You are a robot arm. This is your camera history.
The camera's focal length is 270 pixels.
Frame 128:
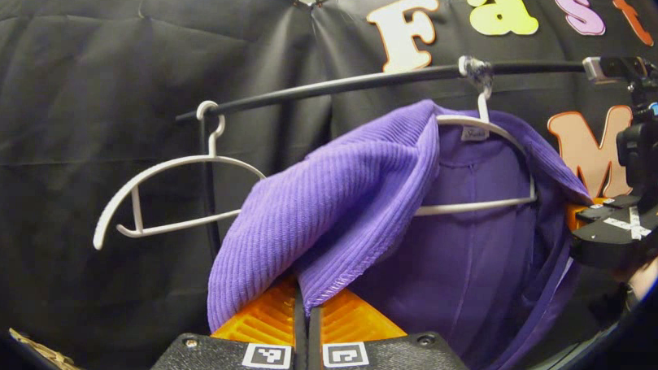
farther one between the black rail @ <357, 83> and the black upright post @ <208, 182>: the black upright post
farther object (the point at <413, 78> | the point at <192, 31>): the point at <192, 31>
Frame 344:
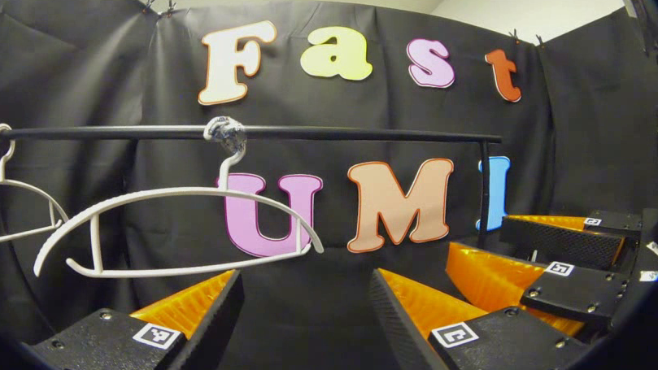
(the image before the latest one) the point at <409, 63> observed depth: 0.710 m
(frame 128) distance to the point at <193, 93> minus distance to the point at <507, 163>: 0.276 m
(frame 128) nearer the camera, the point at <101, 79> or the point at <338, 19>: the point at <101, 79>
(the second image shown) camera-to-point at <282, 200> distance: 0.703 m
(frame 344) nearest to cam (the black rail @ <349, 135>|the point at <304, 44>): the black rail @ <349, 135>
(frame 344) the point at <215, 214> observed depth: 0.697 m
